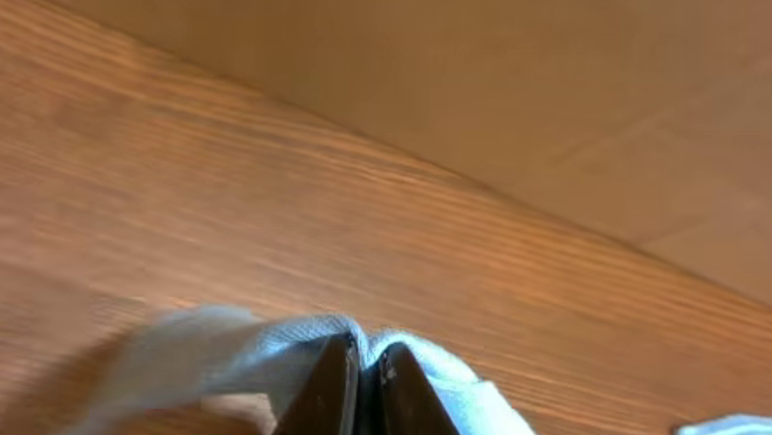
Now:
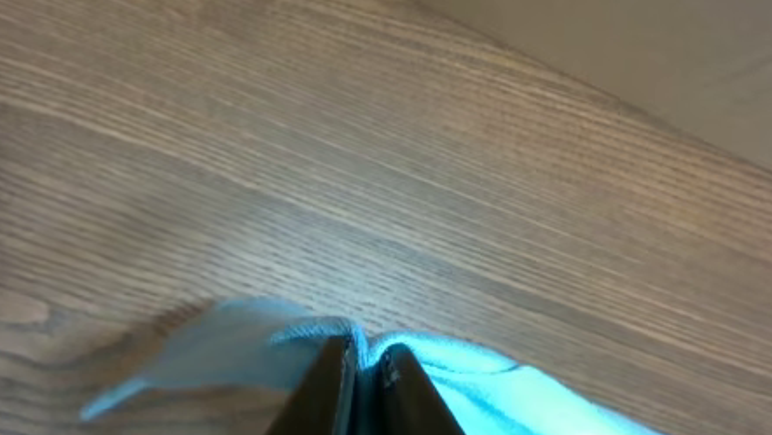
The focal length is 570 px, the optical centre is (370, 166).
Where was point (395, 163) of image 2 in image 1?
[254, 255]
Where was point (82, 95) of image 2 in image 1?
out of view
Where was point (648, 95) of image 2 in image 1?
[495, 175]
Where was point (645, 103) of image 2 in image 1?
[494, 183]
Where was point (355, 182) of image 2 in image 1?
[213, 277]
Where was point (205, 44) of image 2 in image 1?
[56, 147]
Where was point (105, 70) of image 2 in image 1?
out of view
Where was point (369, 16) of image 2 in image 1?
[229, 112]
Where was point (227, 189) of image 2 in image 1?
[77, 294]
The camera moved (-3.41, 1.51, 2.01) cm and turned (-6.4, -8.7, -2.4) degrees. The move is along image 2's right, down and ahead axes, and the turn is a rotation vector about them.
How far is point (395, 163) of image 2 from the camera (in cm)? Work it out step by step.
In image 1: (254, 255)
Lens distortion: small
Without the rotation = (254, 255) rotated by (6.4, 8.7, 2.4) degrees = (341, 186)
Parallax in x = 341 - 395 = -54 px
Pixels from centre = 341 - 370 = -29 px
Depth = (focal length * move right - pixels from centre * move ahead) / parallax = (570 * (-3.41) - (-29) * 2.01) / (-54) = (-1943.7 - (-58.29)) / (-54) = -1885.41 / (-54) = 34.9 cm
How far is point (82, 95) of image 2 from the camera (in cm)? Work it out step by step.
In image 1: out of view, so can't triangulate
Depth ~ 30.2 cm
